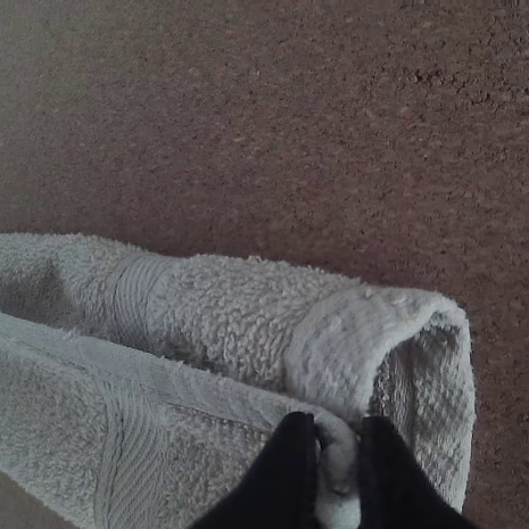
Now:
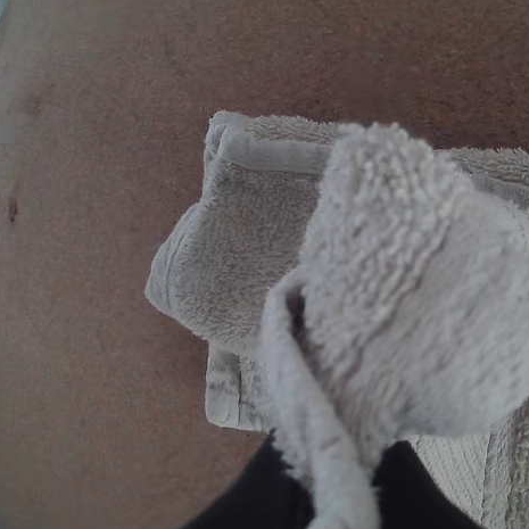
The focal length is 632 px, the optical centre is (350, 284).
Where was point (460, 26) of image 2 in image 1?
[133, 12]
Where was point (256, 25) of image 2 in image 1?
[15, 63]
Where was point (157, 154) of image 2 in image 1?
out of view
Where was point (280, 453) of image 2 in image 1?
on the gripper
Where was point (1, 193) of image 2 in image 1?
out of view
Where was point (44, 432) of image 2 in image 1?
out of view
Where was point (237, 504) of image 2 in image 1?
on the gripper
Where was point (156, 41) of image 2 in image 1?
out of view
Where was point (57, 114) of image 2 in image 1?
out of view
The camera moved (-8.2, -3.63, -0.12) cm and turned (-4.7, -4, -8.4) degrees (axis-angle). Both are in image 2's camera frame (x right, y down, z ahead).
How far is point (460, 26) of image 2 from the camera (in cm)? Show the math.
In image 1: (133, 12)
Lens distortion: too large to triangulate
Depth ≈ 18.3 cm
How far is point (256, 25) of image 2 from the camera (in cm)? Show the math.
In image 1: (15, 63)
Lens distortion: too large to triangulate
Depth ≈ 23.1 cm
